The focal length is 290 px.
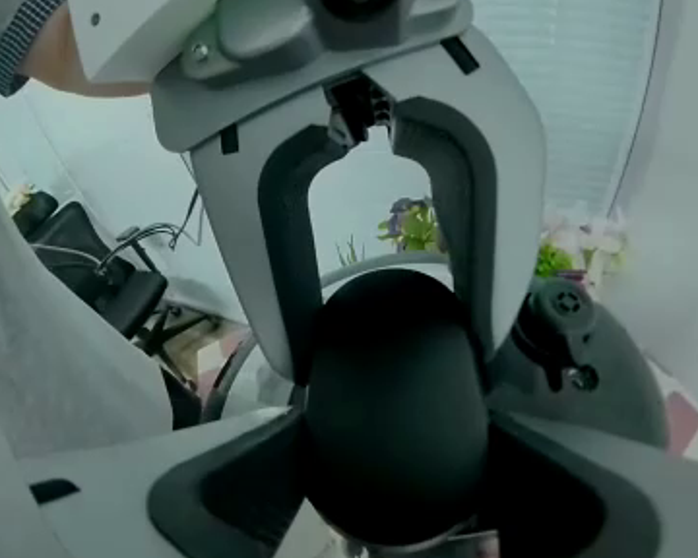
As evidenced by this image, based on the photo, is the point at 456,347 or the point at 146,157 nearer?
the point at 456,347

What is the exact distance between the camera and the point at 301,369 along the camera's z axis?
0.102m

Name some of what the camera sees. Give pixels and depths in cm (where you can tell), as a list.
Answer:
- handle (394,403): 9.6 cm
- small black valve (567,330)

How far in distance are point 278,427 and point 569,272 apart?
0.886 feet

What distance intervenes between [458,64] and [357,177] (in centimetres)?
54.7

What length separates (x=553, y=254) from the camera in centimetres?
23.7

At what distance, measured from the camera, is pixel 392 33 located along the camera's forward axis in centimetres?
5.9

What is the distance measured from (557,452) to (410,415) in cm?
4.8

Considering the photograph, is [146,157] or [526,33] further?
[146,157]

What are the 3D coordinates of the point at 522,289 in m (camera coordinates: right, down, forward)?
(0.053, 0.004, 0.080)

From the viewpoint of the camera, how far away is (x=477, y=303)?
8.9 centimetres

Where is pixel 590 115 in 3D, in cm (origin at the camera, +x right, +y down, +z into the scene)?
(36.2, -25.5, 32.0)

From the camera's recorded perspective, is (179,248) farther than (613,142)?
Yes

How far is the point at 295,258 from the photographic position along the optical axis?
0.328ft

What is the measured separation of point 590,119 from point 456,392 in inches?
19.48

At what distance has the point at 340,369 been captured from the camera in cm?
10.7

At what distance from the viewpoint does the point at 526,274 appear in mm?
79

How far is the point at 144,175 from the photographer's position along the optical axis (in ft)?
3.354
